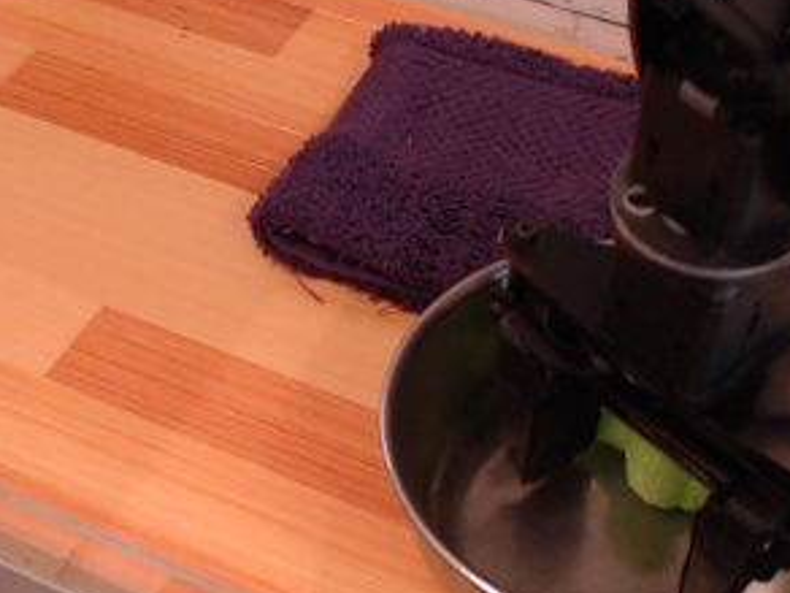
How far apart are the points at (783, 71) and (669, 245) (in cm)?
4.0
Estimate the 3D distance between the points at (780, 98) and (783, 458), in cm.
8.3
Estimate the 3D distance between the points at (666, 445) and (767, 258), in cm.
6.9
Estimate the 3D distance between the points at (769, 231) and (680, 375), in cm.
4.0
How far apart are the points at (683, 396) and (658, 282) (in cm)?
2.8
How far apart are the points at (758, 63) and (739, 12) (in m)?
0.054
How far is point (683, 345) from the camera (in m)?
0.343
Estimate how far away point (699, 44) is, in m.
0.314
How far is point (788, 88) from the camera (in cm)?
30.5
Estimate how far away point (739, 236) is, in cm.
31.7
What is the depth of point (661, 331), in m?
0.347
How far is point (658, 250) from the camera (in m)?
0.323
